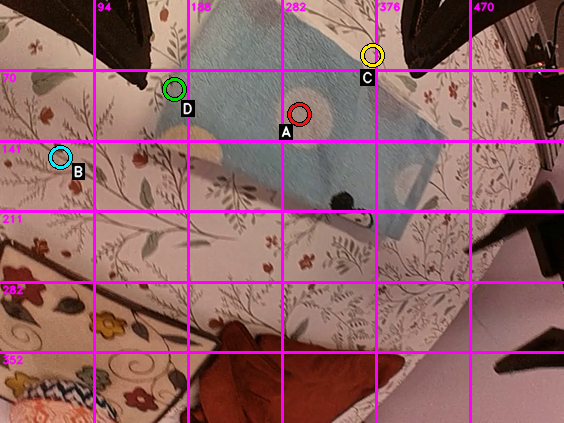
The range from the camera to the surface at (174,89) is 17 cm.
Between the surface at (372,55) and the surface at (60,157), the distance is 26 cm.
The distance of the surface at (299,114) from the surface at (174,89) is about 9 cm.
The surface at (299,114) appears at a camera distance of 21 cm.
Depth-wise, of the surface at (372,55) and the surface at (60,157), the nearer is the surface at (60,157).
